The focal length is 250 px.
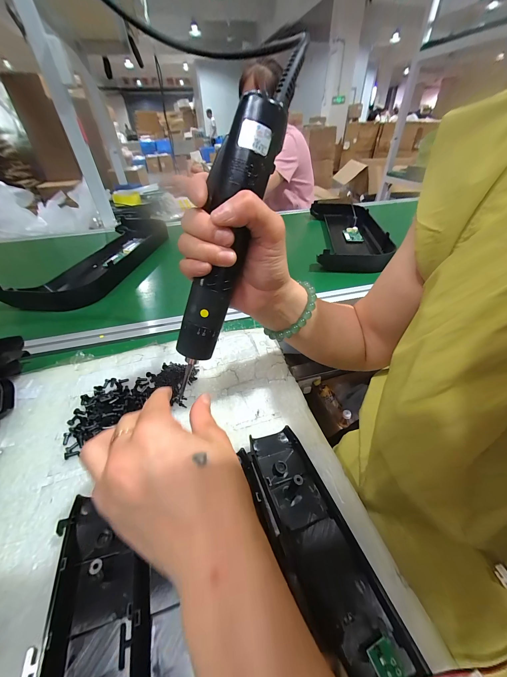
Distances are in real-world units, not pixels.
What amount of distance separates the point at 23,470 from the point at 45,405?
0.264 feet

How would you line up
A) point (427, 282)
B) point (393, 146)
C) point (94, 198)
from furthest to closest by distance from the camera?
point (393, 146) → point (94, 198) → point (427, 282)

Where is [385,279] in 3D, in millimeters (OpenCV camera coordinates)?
(140, -62, 264)

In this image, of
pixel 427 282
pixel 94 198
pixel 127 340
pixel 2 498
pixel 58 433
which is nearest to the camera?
pixel 427 282

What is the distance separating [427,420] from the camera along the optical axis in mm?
153

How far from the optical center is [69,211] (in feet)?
5.352

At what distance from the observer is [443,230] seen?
18.2 cm

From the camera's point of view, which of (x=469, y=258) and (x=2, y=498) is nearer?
(x=469, y=258)

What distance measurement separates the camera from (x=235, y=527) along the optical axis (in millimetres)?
117

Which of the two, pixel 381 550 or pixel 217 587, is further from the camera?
pixel 381 550

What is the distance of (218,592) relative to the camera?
10.3cm

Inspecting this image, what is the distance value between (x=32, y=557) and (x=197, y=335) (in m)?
0.220

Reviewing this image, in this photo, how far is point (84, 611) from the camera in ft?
0.565

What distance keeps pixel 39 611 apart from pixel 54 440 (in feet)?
0.474

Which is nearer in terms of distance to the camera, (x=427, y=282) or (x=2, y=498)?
(x=427, y=282)

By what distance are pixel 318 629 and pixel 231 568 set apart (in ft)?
0.407

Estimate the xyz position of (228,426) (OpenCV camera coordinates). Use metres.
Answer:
(-0.029, 0.101, 0.286)

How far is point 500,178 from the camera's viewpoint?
156 millimetres

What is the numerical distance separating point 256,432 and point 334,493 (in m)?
0.094

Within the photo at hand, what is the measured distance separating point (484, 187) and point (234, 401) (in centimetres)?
28.8

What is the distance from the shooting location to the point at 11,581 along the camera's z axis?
18.8 centimetres

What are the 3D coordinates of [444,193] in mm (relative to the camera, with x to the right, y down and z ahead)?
(140, -106, 182)

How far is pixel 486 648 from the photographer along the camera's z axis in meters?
0.153
